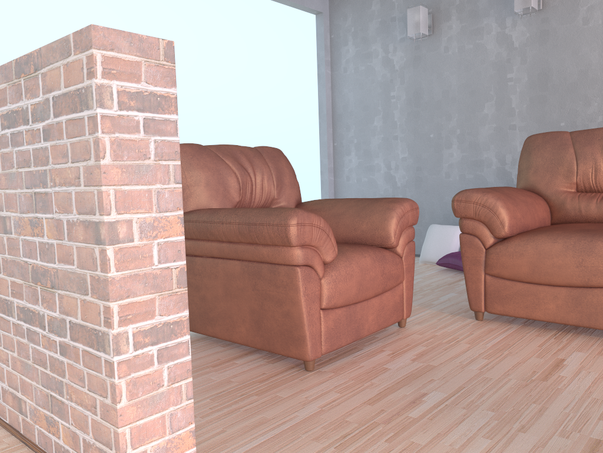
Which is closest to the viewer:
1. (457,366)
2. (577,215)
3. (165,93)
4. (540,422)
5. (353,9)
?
(165,93)

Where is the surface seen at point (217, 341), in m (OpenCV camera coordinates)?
(-0.39, 0.53, 2.41)

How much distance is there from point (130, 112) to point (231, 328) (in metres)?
1.27

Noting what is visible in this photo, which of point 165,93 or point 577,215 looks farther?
point 577,215

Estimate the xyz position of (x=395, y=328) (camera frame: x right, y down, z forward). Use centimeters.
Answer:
(45, 49, 251)

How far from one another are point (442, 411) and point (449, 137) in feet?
10.5

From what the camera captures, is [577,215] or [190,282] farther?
[577,215]

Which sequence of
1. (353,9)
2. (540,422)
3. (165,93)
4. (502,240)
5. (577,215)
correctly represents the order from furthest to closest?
(353,9) → (577,215) → (502,240) → (540,422) → (165,93)

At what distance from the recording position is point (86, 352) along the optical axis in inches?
47.3

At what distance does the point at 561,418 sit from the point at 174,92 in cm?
142

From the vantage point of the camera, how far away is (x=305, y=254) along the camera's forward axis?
1897mm

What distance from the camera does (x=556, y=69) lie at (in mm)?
3833

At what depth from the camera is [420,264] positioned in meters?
4.30

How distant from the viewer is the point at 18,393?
1.51 m

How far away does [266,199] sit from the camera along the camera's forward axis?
2670 millimetres

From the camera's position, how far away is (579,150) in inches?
113

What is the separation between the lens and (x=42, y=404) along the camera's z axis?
1401mm

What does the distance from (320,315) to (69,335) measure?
0.98m

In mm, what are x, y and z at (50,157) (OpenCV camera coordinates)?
(-594, -164, 1236)

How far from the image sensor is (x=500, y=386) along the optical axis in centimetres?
179

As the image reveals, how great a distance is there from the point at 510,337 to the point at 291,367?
101 cm

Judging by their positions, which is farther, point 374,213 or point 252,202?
point 252,202

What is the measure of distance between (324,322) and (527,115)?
2.85m
